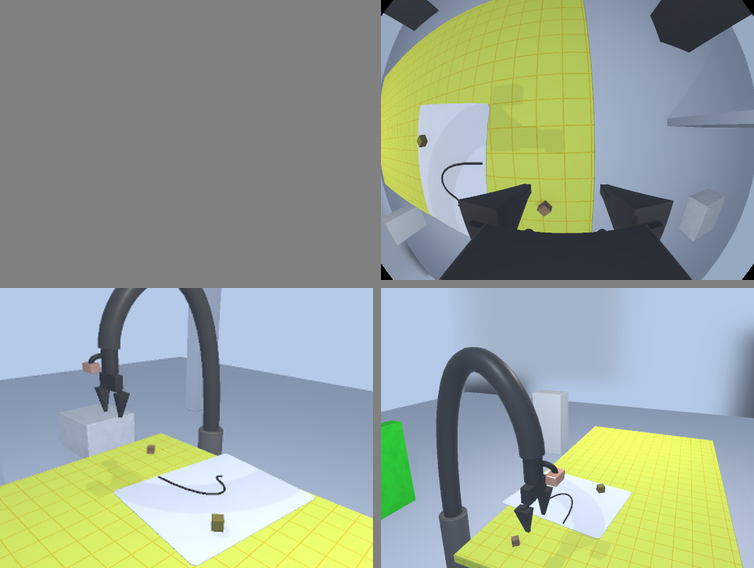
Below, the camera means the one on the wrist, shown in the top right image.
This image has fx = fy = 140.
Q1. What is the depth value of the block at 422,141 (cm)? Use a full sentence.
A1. Relative to the camera, the block at 422,141 sits at a depth of 24.6 cm.

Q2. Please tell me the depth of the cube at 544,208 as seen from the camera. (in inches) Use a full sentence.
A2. The cube at 544,208 has a depth from the camera of 10.0 in.

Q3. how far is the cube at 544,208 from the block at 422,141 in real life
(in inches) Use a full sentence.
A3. The segment joining the block at 422,141 and the cube at 544,208 has a length of 15.8 in.

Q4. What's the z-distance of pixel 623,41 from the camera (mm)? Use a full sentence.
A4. In this image, the depth of pixel 623,41 is roughly 860 mm.

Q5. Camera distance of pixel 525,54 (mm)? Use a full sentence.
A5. The z-distance from the camera to pixel 525,54 is 256 mm.

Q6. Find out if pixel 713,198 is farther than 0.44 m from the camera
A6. yes

